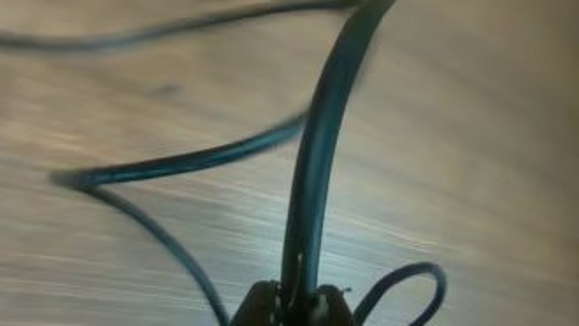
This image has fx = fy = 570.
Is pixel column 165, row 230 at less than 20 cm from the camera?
no
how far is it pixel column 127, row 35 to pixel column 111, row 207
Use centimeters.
9.8
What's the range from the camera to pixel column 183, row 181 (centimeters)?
34.8
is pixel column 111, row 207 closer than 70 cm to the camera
yes
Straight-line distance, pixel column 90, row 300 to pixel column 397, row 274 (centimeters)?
23.9
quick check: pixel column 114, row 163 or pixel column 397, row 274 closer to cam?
pixel column 114, row 163
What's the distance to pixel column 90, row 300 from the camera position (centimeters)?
32.0
